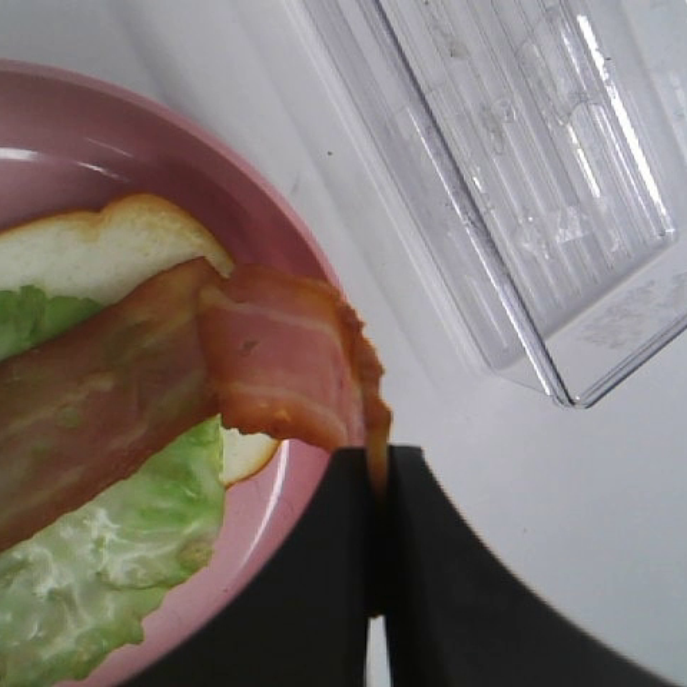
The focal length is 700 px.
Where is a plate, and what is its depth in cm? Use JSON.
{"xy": [20, 142], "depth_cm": 20.9}
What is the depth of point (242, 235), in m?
0.228
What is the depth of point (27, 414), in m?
0.191
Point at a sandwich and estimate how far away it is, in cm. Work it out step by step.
Location: (112, 372)
Edge pixels: (153, 196), (153, 608)
Size in pixels = 608 - 196 = 412 px
True size ≈ 12.4 cm
Depth = focal length × true size / size in pixels = 700 × 12.4 / 412 = 21.1 cm
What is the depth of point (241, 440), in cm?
22.1
